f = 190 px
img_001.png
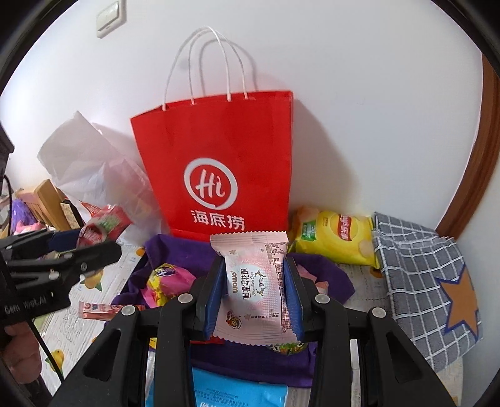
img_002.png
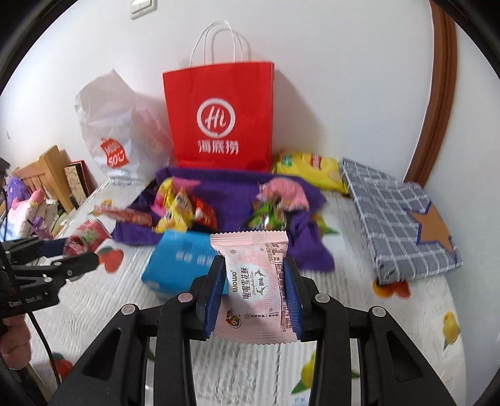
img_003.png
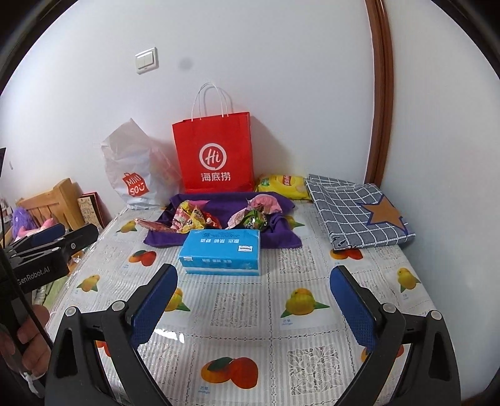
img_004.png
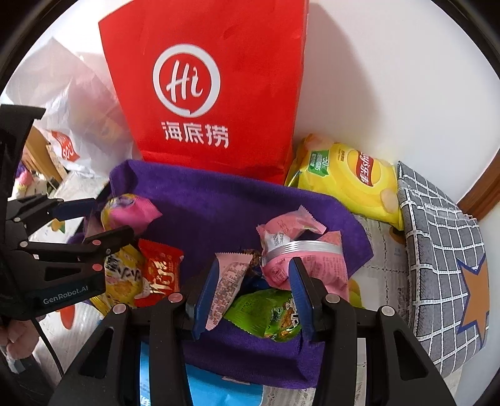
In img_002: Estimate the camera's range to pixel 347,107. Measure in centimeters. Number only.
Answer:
38.8
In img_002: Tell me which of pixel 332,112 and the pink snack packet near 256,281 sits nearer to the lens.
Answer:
pink snack packet near 256,281
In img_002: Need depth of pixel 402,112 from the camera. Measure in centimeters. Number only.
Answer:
35.2
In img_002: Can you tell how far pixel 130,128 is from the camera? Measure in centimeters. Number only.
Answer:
34.4
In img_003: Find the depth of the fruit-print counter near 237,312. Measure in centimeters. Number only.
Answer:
29.7
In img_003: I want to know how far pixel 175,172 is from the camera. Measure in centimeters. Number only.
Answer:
62.5
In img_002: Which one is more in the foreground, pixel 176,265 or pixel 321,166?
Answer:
pixel 176,265
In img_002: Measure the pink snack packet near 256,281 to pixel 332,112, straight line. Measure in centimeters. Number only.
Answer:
46.0
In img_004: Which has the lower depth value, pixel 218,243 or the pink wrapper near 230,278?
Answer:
pink wrapper near 230,278
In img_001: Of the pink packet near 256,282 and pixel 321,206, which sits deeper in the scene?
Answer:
pixel 321,206
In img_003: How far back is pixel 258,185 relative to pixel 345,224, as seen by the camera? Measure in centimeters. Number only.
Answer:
16.7
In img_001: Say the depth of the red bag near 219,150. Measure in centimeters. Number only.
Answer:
23.0
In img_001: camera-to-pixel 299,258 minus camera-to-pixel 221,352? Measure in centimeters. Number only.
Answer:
9.6
